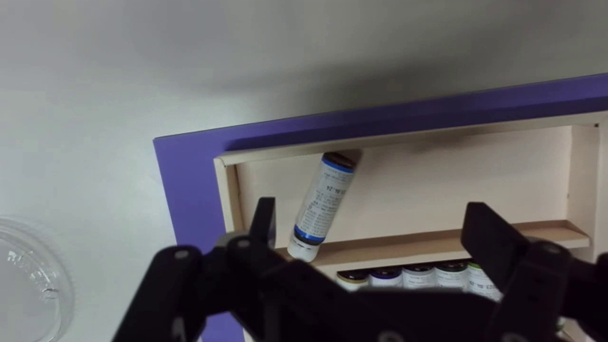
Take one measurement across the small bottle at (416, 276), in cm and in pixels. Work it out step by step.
Physical size ≈ 2.3 cm
Edges: (403, 277), (434, 275)
Size in the image = √((434 − 403)² + (277 − 275)²) = 31 px
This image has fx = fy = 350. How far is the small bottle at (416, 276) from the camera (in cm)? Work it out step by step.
Distance from the camera = focal length × physical size ÷ size in the image = 350 × 2.3 ÷ 31 = 26.0 cm
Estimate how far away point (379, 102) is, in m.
0.251
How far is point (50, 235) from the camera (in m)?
0.269
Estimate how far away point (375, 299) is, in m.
0.091
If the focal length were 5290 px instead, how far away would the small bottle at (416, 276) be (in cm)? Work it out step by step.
Distance from the camera = focal length × physical size ÷ size in the image = 5290 × 2.3 ÷ 31 = 392.5 cm
